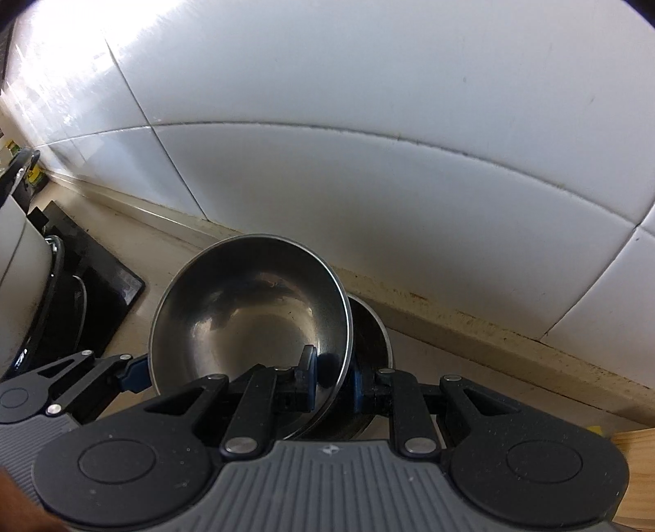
camera depth of point column 267, row 517	37 mm
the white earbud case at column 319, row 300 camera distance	No white earbud case in view
